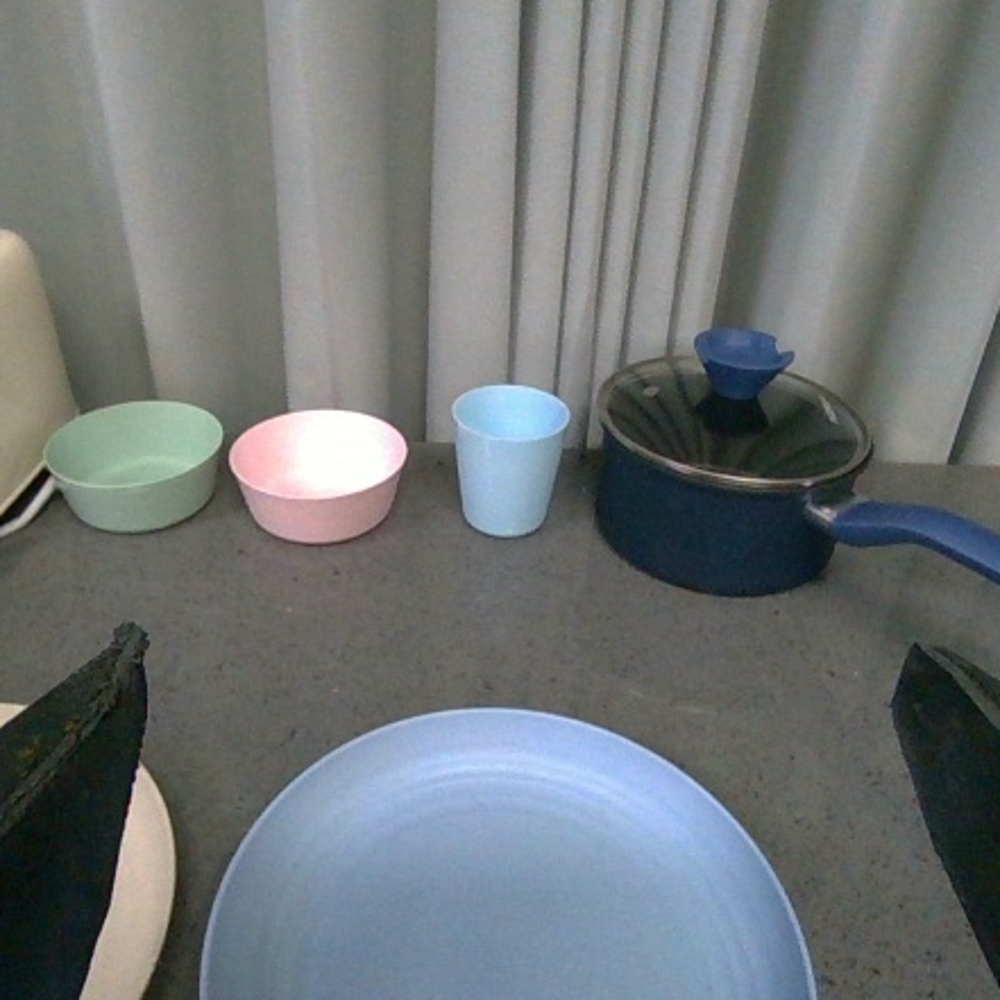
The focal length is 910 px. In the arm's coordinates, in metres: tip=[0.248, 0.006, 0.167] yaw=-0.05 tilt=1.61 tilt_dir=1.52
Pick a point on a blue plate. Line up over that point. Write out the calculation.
Blue plate: pixel (506, 878)
Spot straight below the gripper: below the picture
Gap right in the picture ≈ 0.015 m
Gap up in the picture ≈ 0.176 m
Picture right, in the arm's axes = (cos(yaw), sin(yaw)) = (cos(-0.05), sin(-0.05)) = (0.999, -0.050)
Picture up, in the arm's axes = (-sin(yaw), cos(yaw)) = (0.050, 0.999)
Move = gap right × picture right + gap up × picture up = 0.015 × (0.999, -0.050) + 0.176 × (0.050, 0.999) = (0.024, 0.175) m
Target = tip + move = (0.248, 0.006) + (0.024, 0.175) = (0.272, 0.181) m
Distance to move = √(0.024² + 0.175²) = 0.177 m
Lined up before the move (within 0.02 m)? 0.177 ≥ 0.02, so no
